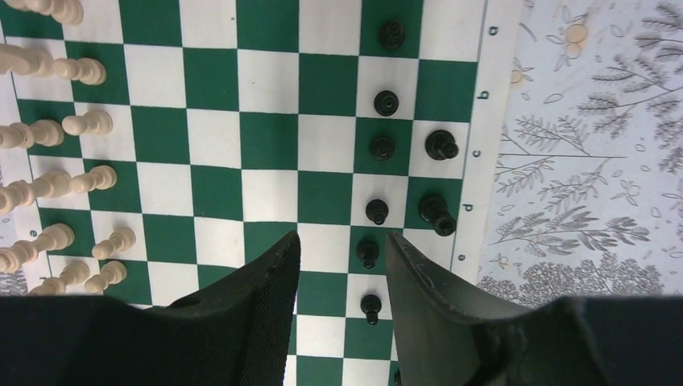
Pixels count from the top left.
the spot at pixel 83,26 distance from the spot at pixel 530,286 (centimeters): 34.6
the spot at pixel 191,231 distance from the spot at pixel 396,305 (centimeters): 18.2
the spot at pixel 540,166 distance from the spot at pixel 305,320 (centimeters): 19.9
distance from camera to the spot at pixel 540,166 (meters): 0.231
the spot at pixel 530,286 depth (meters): 0.254
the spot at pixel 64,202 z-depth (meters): 0.242
